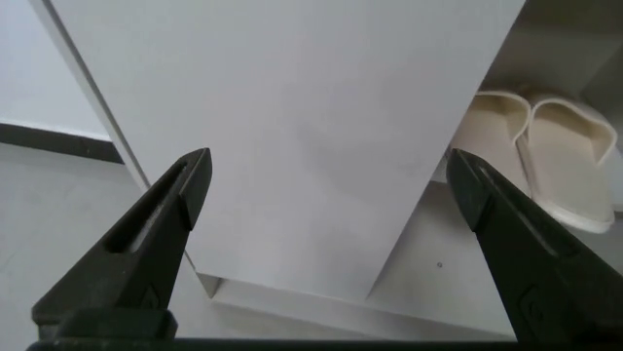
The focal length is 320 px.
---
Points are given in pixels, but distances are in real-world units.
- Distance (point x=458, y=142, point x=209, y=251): 344 millimetres
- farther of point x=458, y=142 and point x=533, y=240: Point x=458, y=142
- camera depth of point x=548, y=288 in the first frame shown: 73 millimetres
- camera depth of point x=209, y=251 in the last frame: 440 millimetres
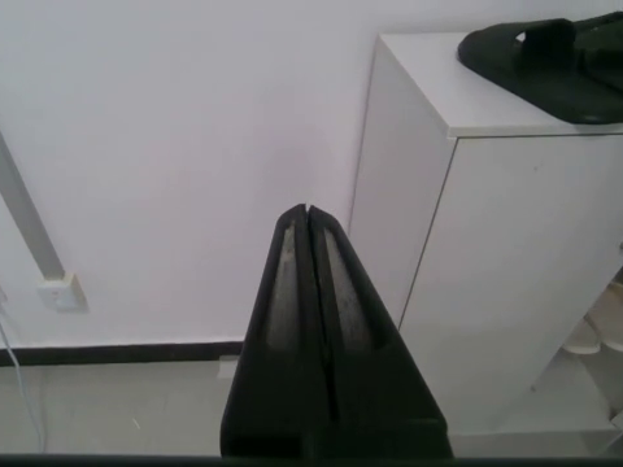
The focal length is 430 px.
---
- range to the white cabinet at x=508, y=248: 397 millimetres
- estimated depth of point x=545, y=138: 321 millimetres
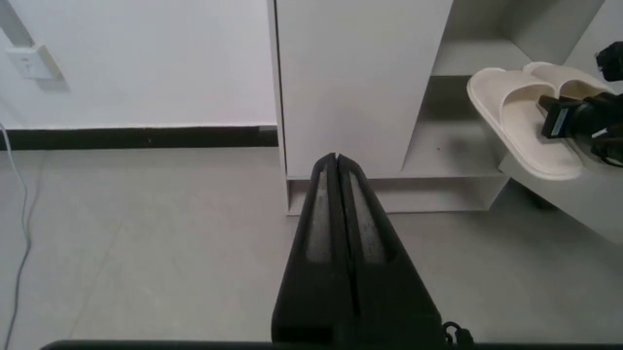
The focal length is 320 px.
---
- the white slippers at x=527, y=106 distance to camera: 365 millimetres
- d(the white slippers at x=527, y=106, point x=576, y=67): 148 millimetres
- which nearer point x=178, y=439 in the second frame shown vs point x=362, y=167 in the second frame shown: Point x=362, y=167 in the second frame shown
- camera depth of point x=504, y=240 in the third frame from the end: 90 millimetres
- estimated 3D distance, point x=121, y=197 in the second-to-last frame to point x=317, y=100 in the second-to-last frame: 312 millimetres
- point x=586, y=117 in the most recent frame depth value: 304 millimetres
